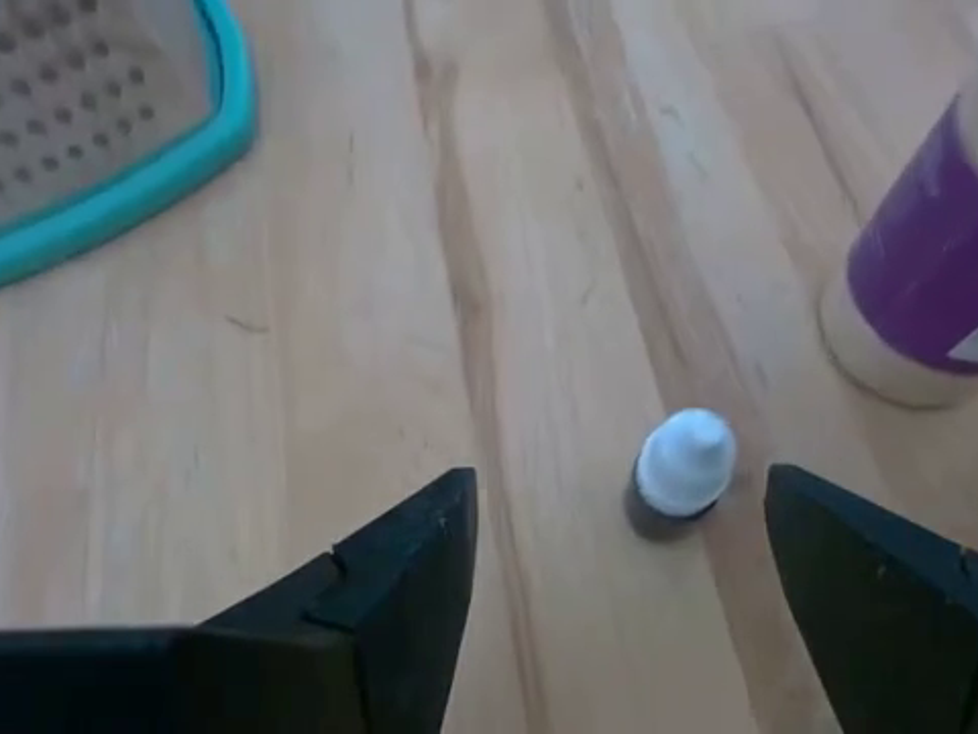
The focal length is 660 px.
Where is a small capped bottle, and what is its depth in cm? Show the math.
Pixel: (685, 467)
Edge pixels: (645, 440), (710, 505)
Size in pixels = sqrt((710 - 645)^2 + (505 - 440)^2) = 92 px
True size: about 1.7 cm
Distance from the camera = focal length * true size / size in pixels = 660 * 1.7 / 92 = 12.2 cm
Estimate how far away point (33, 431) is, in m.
0.16
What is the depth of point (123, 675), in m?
0.04
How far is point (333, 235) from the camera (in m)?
0.19
